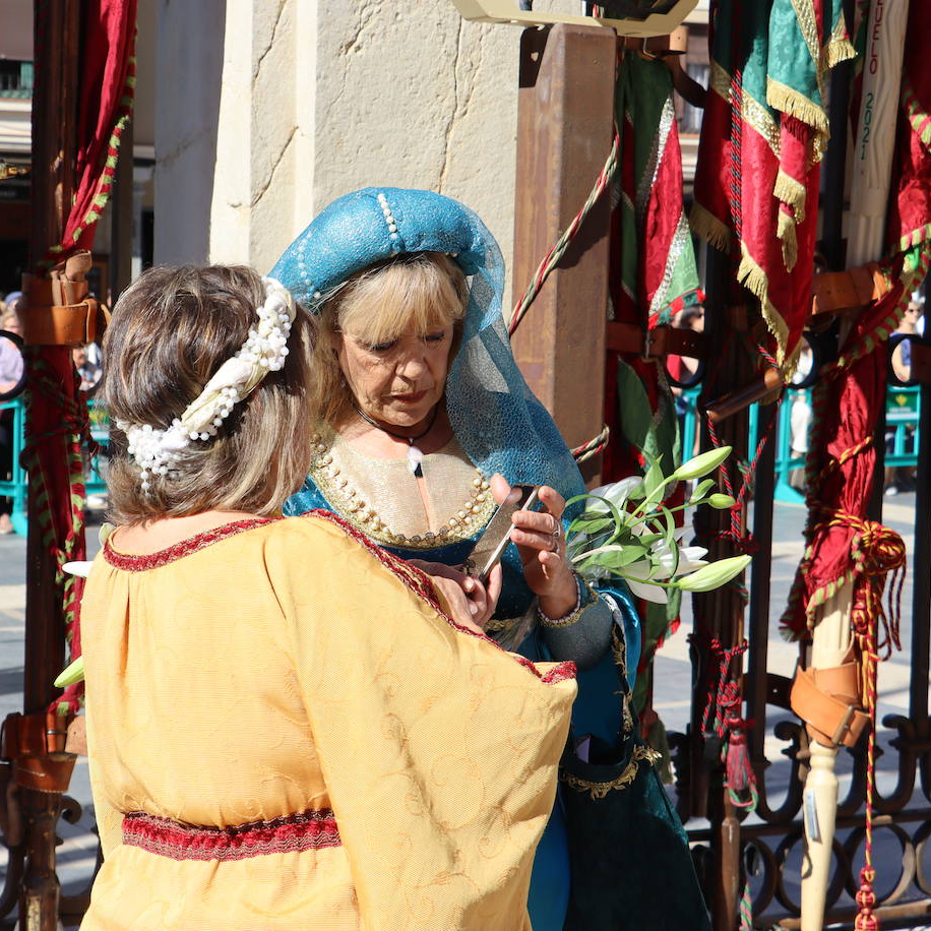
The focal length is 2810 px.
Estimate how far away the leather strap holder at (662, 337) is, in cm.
630.5
